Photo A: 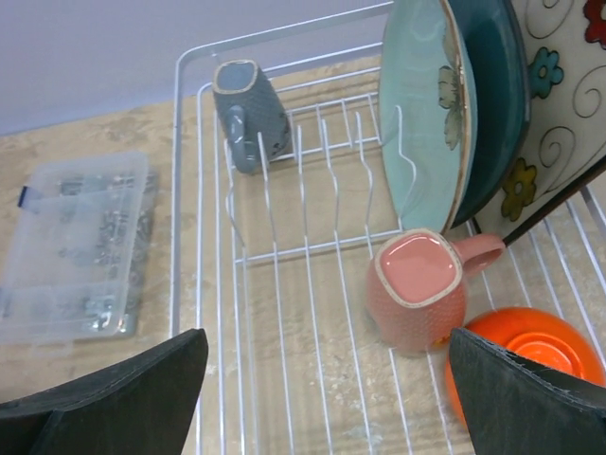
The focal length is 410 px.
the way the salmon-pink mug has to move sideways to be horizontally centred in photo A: left.
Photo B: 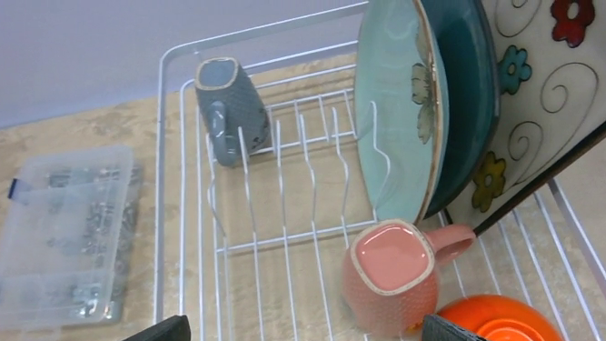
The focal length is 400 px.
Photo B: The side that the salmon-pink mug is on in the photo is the right.
